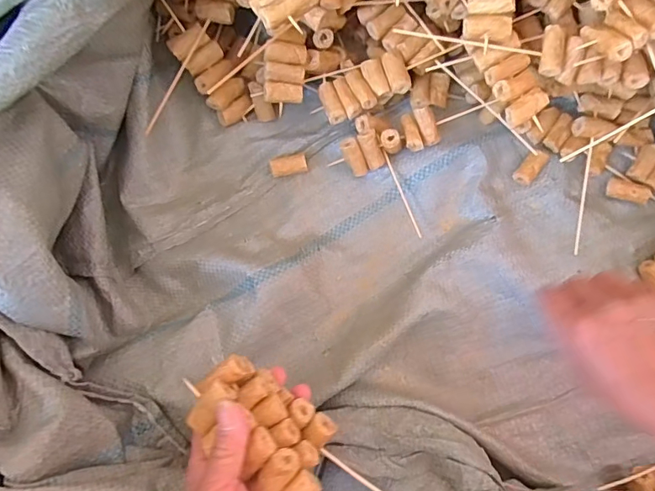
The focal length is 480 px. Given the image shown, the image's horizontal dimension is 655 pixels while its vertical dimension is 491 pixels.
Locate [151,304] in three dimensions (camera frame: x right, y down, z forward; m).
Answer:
(-0.181, 0.061, 0.499)

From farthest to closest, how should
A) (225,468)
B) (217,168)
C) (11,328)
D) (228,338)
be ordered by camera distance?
(217,168)
(228,338)
(11,328)
(225,468)

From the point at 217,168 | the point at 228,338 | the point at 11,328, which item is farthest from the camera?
the point at 217,168

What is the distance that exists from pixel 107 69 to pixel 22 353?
253mm

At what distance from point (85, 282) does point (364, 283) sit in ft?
0.897

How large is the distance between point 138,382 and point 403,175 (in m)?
0.320

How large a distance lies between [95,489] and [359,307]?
0.263 m

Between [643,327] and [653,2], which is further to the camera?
[653,2]

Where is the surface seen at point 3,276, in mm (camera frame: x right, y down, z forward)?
(-230, 22, 346)

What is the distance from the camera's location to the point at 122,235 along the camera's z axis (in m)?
0.501

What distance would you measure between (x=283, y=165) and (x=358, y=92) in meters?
0.104

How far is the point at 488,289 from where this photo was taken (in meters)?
0.463

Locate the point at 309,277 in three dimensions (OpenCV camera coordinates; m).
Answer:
(-0.017, 0.031, 0.471)

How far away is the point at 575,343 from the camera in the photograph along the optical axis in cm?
33.6

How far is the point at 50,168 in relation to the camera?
0.393 meters

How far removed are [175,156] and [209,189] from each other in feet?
0.165

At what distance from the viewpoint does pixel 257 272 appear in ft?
1.483

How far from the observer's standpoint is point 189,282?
48.0 centimetres

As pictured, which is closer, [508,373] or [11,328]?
[11,328]

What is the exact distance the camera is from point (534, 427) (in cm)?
45.6

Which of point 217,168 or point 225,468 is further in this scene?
point 217,168

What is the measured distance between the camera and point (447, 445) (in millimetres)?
395

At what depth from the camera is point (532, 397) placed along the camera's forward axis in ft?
1.512
